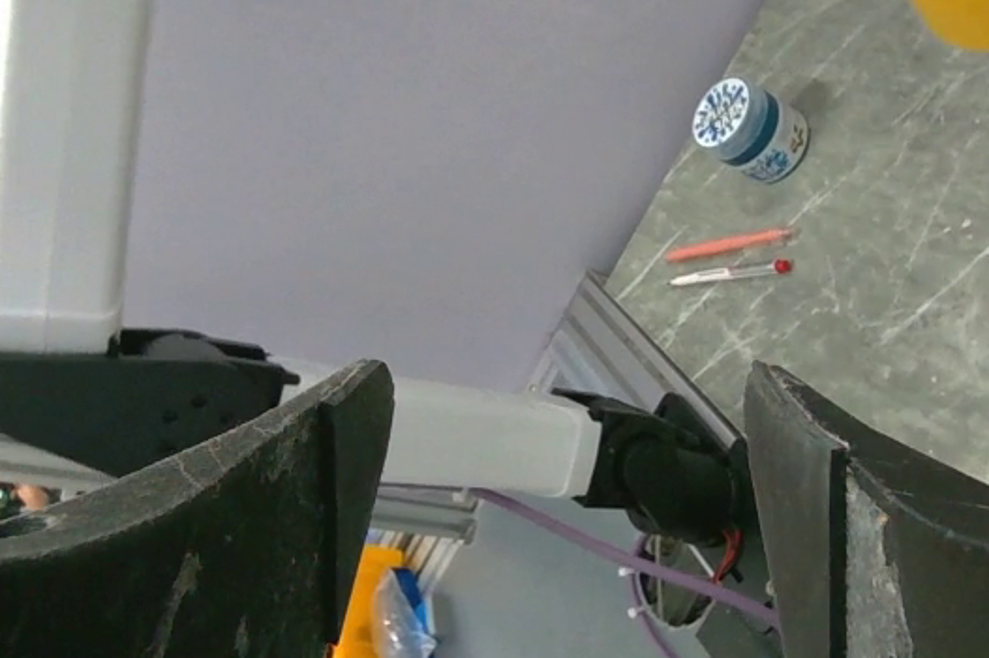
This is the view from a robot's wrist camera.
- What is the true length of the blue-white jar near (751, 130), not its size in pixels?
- About 92 mm, I think.
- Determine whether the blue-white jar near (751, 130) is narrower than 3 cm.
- No
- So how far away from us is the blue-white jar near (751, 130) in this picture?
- Its depth is about 617 mm.
